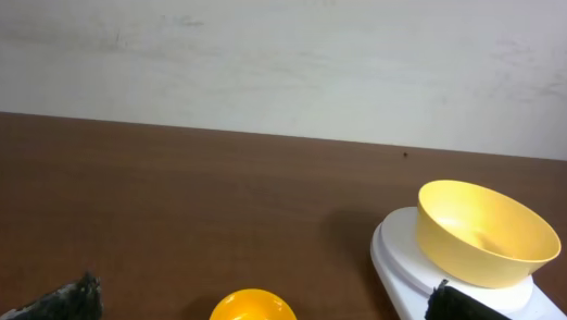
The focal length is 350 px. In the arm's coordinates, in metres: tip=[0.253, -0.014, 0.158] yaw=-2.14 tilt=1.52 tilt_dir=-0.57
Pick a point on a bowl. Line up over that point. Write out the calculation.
Bowl: pixel (484, 237)
Spot straight below the gripper: below the image
Error right in the image ≈ 0.241 m
Error up in the image ≈ 0.222 m
Image right, in the arm's axes = (cos(yaw), sin(yaw)) = (cos(-2.14), sin(-2.14)) = (-0.539, -0.842)
Image up, in the arm's axes = (-sin(yaw), cos(yaw)) = (0.842, -0.539)
Move = error right · image right + error up · image up = 0.241 · (-0.539, -0.842) + 0.222 · (0.842, -0.539) = (0.057, -0.323) m
New position = tip + move = (0.253, -0.014) + (0.057, -0.323) = (0.310, -0.337) m
Distance to move = √(0.057² + (-0.323)²) = 0.328 m
Lined up to begin with (within 0.02 m)? 0.328 ≥ 0.02, so no
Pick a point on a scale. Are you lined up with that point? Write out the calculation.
Scale: pixel (411, 274)
Spot straight below the gripper: below the image
Error right in the image ≈ 0.144 m
Error up in the image ≈ 0.166 m
Image right, in the arm's axes = (cos(yaw), sin(yaw)) = (cos(-2.14), sin(-2.14)) = (-0.539, -0.842)
Image up, in the arm's axes = (-sin(yaw), cos(yaw)) = (0.842, -0.539)
Move = error right · image right + error up · image up = 0.144 · (-0.539, -0.842) + 0.166 · (0.842, -0.539) = (0.062, -0.211) m
New position = tip + move = (0.253, -0.014) + (0.062, -0.211) = (0.315, -0.225) m
Distance to move = √(0.062² + (-0.211)²) = 0.220 m
Lined up (within 0.02 m)? 0.220 ≥ 0.02, so no
